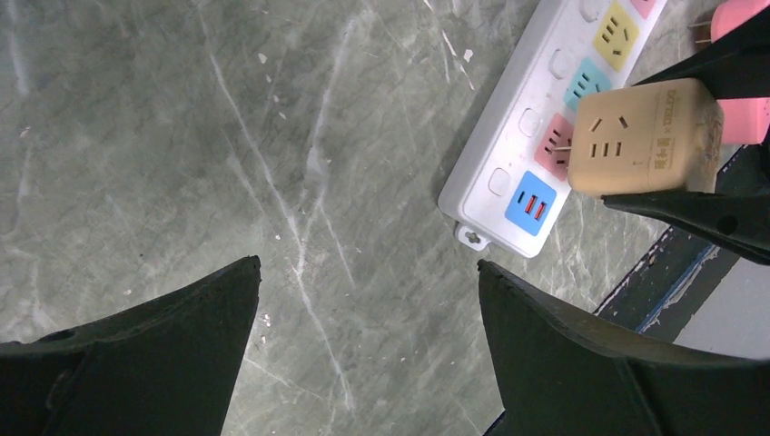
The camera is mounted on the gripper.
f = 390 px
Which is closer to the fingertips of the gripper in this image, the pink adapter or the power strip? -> The power strip.
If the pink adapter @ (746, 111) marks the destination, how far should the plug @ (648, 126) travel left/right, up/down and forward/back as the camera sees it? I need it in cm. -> 18.6 cm to the right, 4.9 cm up and 14.7 cm forward.
